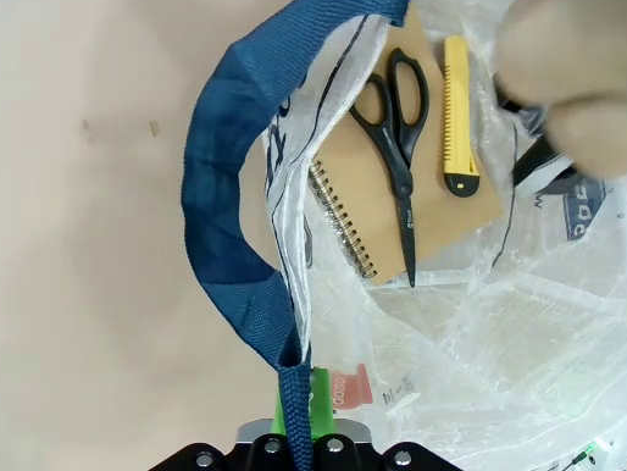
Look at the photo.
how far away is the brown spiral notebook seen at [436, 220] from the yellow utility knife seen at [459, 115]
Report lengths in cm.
10 centimetres
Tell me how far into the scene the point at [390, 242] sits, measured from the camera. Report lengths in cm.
38 centimetres
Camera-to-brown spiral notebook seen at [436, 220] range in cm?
38 centimetres
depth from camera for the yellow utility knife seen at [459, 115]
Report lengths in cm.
36 centimetres
